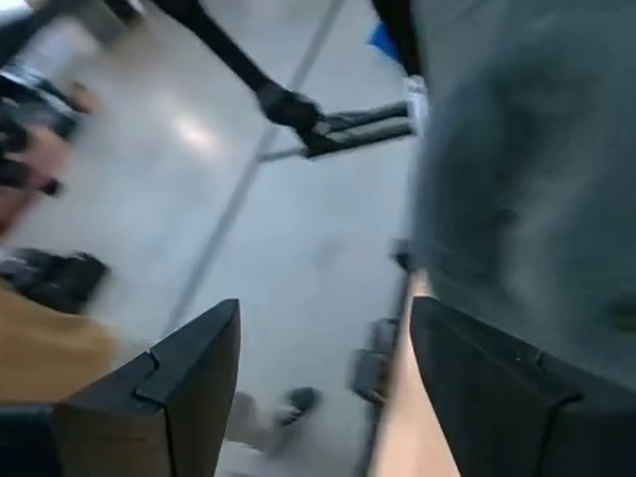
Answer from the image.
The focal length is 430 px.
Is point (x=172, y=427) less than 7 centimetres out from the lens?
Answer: Yes
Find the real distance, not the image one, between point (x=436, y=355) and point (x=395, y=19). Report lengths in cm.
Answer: Approximately 58.3 centimetres
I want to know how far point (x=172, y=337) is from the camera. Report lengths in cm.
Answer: Approximately 7.8 centimetres
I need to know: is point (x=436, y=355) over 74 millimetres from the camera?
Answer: Yes
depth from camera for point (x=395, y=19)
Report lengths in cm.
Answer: Approximately 57.7 centimetres
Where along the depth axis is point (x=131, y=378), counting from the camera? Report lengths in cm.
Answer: Approximately 6.2 centimetres
